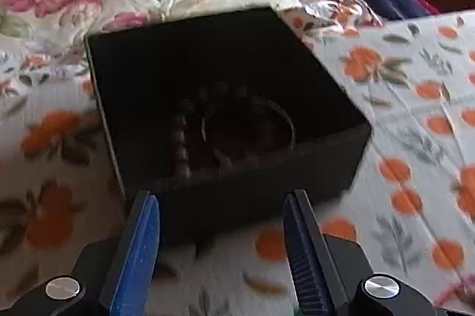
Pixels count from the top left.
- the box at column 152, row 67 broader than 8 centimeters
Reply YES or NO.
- YES.
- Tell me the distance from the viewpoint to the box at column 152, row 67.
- Approximately 28.8 centimeters.
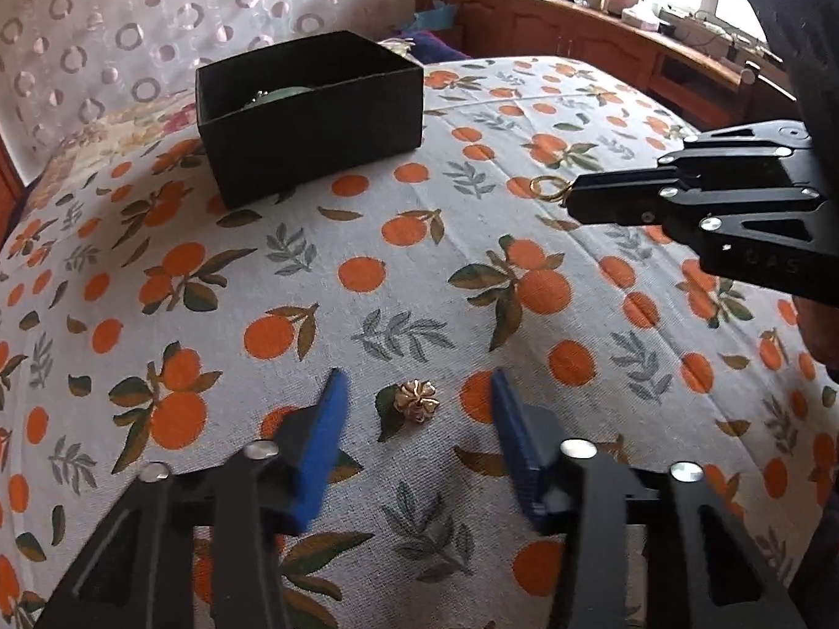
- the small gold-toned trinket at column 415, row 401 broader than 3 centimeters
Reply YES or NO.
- NO.
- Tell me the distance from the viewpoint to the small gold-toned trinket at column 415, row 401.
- Approximately 12.6 centimeters.
